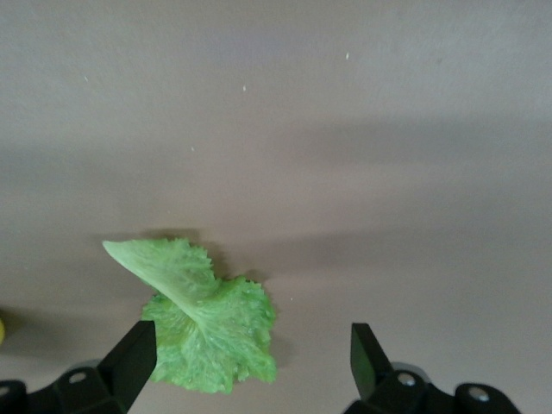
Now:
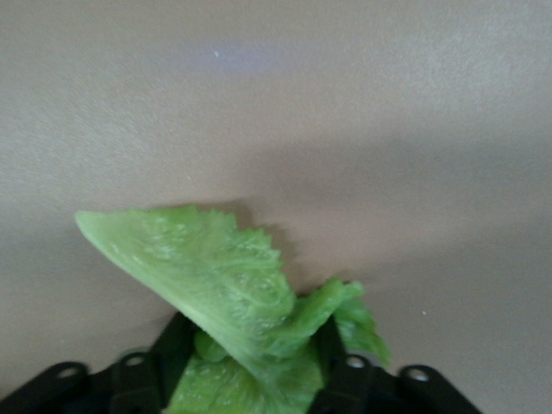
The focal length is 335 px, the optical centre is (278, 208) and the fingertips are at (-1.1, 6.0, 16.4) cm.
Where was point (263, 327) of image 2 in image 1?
[200, 296]
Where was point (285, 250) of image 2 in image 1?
[216, 256]
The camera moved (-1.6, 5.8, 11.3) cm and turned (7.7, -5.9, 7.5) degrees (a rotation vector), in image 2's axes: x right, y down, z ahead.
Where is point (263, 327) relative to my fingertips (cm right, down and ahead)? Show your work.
In image 1: (200, 296)
Lens distortion: small, but the shift is too small to rely on once the turn is undone
Depth by eye ≈ 12.9 cm
Right of the camera = (x − centre x) × depth / focal length = (263 − 278) × 12.9 / 335 = -0.6 cm
Down from the camera = (y − centre y) × depth / focal length = (327 − 208) × 12.9 / 335 = 4.6 cm
Offset = (right, down, depth) − fingertips = (-0.6, 4.6, 12.9) − (-1.1, 6.0, 16.4) = (0.5, -1.4, -3.5) cm
If I closed now, would that point be between the fingertips? maybe
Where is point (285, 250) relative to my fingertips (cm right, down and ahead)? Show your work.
In image 1: (216, 256)
Lens distortion: small
Without the rotation = (216, 256) rotated by (-7.7, 5.9, -7.5) degrees = (260, 308)
Shift in y = 308 − 250 = 58 px
Pixels from centre = 308 − 208 = 100 px
Depth = (focal length × move down − pixels from centre × move ahead) / shift = (335 × 5.8 − 100 × 11.3) / 58 = (1943 − 1130) / 58 = 813 / 58 = 14.0 cm
Right of the camera = (x − centre x) × depth / focal length = (285 − 278) × 14.0 / 335 = 0.3 cm
Down from the camera = (y − centre y) × depth / focal length = (250 − 208) × 14.0 / 335 = 1.8 cm
Offset = (right, down, depth) − fingertips = (0.3, 1.8, 14.0) − (-1.1, 6.0, 16.4) = (1.4, -4.2, -2.4) cm
If I closed now, would that point be between the fingertips? no
